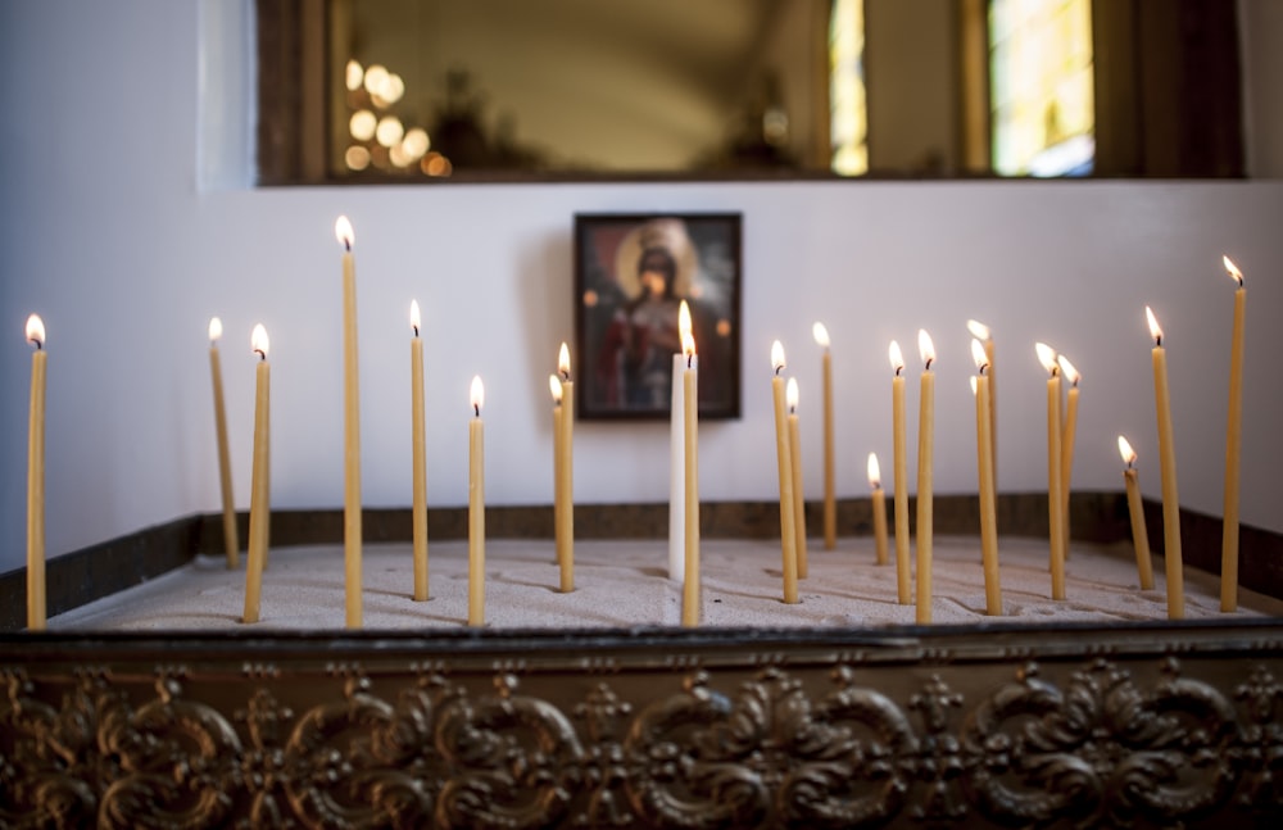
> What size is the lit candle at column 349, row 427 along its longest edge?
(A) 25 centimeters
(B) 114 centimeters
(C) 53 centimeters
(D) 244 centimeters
A
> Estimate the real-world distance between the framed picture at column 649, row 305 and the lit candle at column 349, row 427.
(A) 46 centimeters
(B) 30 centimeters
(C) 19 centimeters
A
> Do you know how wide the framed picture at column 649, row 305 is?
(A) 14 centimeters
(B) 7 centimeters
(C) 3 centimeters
A
